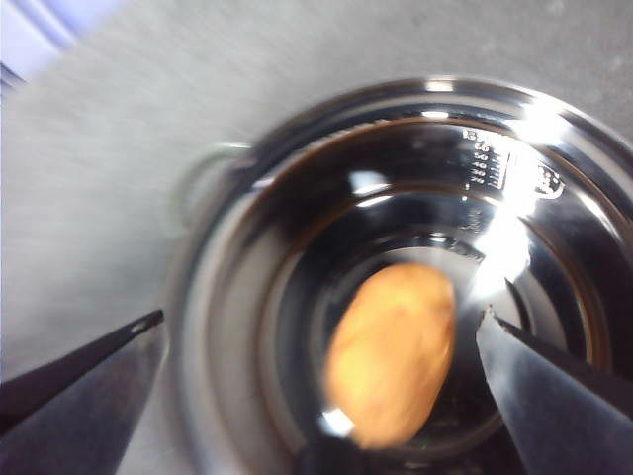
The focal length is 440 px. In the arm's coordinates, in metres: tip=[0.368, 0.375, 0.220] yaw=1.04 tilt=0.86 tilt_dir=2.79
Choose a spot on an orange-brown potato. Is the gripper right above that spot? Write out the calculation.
Orange-brown potato: pixel (388, 361)
Where the gripper would land: (362, 376)
Error right in the image ≈ 0.013 m
Error up in the image ≈ 0.005 m
Image right, in the arm's axes = (cos(yaw), sin(yaw)) = (cos(1.04), sin(1.04)) = (0.506, 0.862)
Image up, in the arm's axes = (-sin(yaw), cos(yaw)) = (-0.862, 0.506)
Move = error right × image right + error up × image up = 0.013 × (0.506, 0.862) + 0.005 × (-0.862, 0.506) = (0.002, 0.014) m
New position = tip + move = (0.368, 0.375) + (0.002, 0.014) = (0.370, 0.389) m
Distance to move = √(0.002² + 0.014²) = 0.014 m
Lined up (within 0.02 m)? 0.014 < 0.02, so yes
